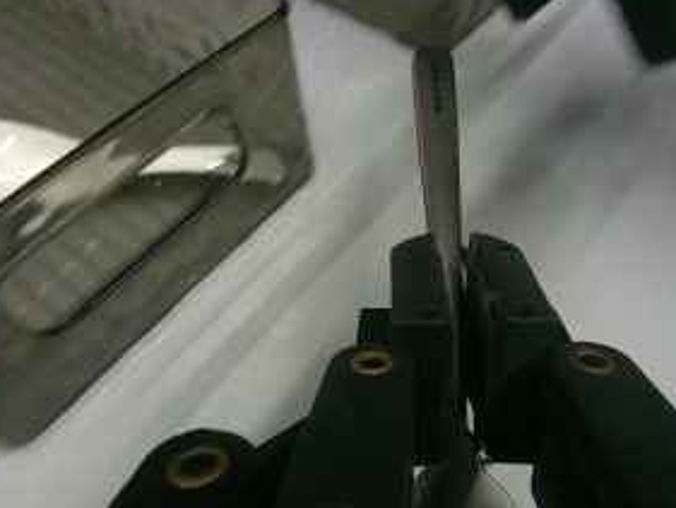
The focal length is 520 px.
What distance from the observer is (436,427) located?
76mm

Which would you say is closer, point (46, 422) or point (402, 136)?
point (46, 422)

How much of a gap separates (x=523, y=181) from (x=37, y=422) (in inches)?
7.66

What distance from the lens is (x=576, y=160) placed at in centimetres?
21.6

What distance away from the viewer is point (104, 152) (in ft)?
0.466

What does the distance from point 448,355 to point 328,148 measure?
0.558 ft

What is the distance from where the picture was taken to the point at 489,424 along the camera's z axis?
0.079m

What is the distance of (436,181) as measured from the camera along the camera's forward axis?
0.108m

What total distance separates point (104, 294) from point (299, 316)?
0.062 metres

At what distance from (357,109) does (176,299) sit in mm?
117

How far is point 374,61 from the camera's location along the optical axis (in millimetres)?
261

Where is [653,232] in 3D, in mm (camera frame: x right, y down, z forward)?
(125, -9, 194)

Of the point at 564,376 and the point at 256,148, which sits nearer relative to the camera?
the point at 564,376

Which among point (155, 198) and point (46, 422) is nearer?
point (46, 422)

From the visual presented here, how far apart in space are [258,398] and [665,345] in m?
0.142

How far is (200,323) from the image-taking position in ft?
0.637

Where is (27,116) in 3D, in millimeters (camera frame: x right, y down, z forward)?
(-140, -63, 258)

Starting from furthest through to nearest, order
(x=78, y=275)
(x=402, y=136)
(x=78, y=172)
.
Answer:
(x=402, y=136)
(x=78, y=275)
(x=78, y=172)

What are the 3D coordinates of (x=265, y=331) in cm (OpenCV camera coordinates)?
(-2.5, 2.7, 19.0)

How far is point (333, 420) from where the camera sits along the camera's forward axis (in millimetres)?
62

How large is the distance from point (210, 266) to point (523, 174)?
132 millimetres

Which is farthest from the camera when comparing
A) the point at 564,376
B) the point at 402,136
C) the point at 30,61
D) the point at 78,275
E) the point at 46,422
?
the point at 30,61

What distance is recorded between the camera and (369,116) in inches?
9.50
